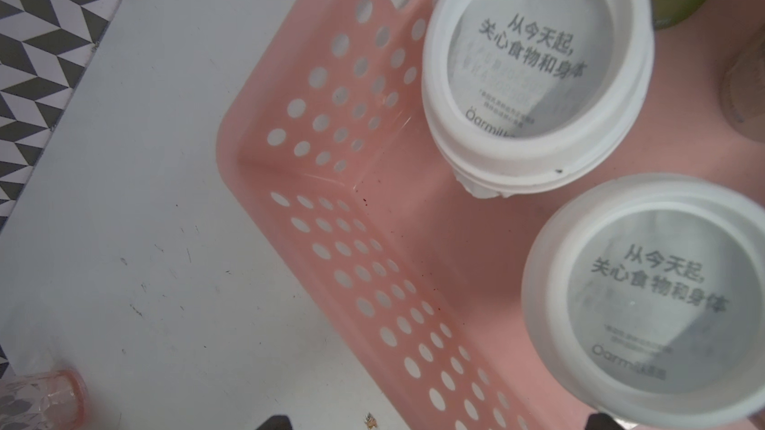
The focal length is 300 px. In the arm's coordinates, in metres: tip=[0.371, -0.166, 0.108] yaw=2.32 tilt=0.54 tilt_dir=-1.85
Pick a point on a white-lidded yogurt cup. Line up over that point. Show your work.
White-lidded yogurt cup: at (668, 287)
Going straight down, the gripper lands at: (439, 380)
Offset right in the image ≈ 0.071 m
Offset up in the image ≈ 0.039 m
Image right, in the arm's axes = (cos(yaw), sin(yaw)) = (cos(2.32), sin(2.32)) = (-0.681, 0.732)
Image up, in the arm's axes = (-sin(yaw), cos(yaw)) = (-0.732, -0.681)
Move = offset right · image right + offset up · image up = 0.071 · (-0.681, 0.732) + 0.039 · (-0.732, -0.681) = (-0.077, 0.025) m
Target = tip + move = (0.371, -0.166) + (-0.077, 0.025) = (0.294, -0.141) m
Length of the move = √((-0.077)² + 0.025²) = 0.081 m
Already lined up (within 0.02 m)? 0.081 ≥ 0.02, so no
